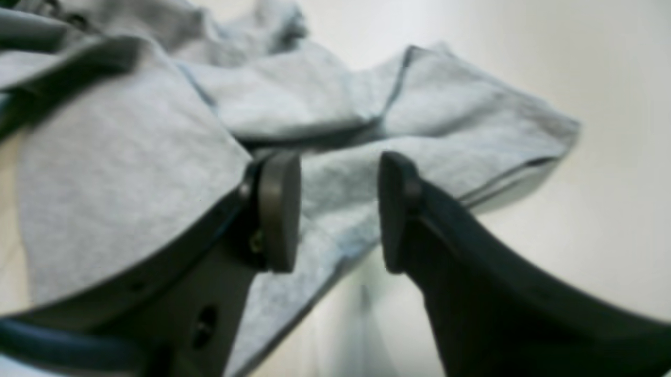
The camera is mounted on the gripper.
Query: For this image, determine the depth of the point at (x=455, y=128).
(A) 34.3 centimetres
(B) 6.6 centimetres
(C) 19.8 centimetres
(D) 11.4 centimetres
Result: C
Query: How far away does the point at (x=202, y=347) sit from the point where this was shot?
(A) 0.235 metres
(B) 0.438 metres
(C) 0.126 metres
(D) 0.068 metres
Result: D
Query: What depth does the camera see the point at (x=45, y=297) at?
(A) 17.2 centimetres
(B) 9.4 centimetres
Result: A
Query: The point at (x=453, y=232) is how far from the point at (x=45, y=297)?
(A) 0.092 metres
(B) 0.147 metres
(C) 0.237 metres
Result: C
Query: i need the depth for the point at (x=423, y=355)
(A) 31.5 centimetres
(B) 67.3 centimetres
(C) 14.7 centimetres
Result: C
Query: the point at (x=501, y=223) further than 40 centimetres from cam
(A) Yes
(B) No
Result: B
